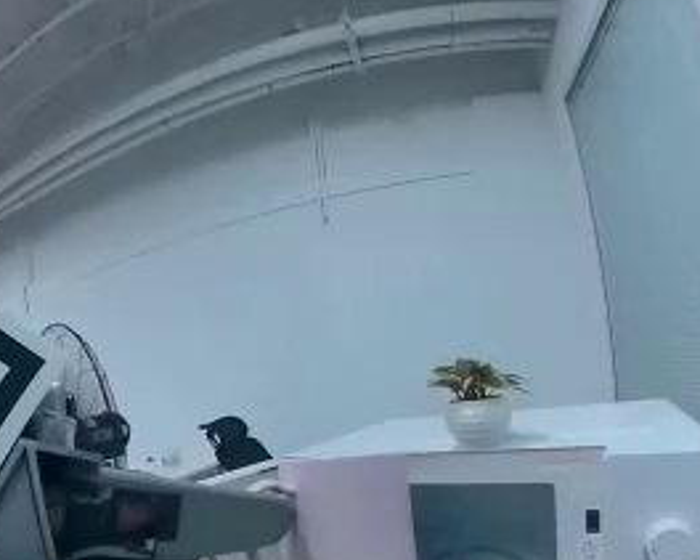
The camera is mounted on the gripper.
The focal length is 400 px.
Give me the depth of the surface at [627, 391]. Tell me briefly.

About 149 cm from the camera.

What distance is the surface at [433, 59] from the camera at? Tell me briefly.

Around 249 cm.

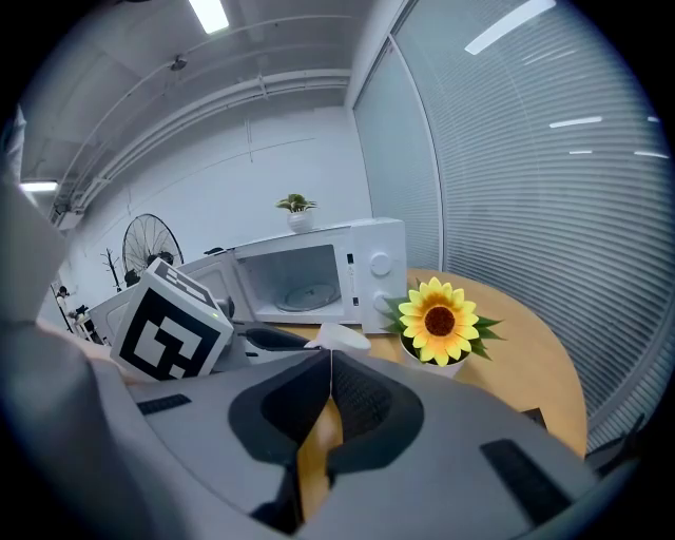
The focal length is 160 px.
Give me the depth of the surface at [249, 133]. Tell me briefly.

About 155 cm from the camera.

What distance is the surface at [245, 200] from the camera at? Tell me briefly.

Around 178 cm.

